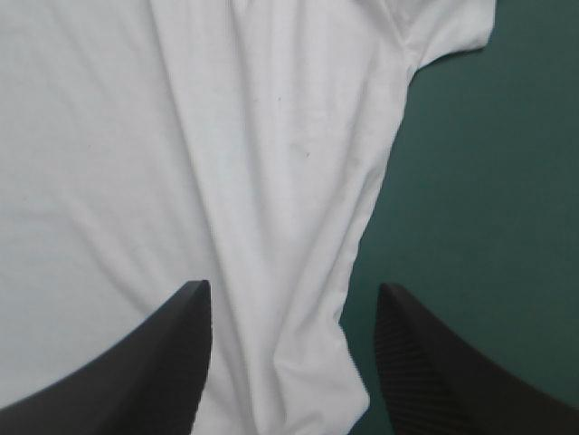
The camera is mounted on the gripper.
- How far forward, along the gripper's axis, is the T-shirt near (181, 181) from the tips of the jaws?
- 0.234 m
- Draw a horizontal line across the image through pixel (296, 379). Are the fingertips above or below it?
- Above
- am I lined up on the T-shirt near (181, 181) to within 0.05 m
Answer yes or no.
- No
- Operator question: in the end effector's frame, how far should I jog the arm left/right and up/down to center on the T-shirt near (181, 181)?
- Left: 0.087 m and down: 0.042 m
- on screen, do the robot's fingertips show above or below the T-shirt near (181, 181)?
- Below
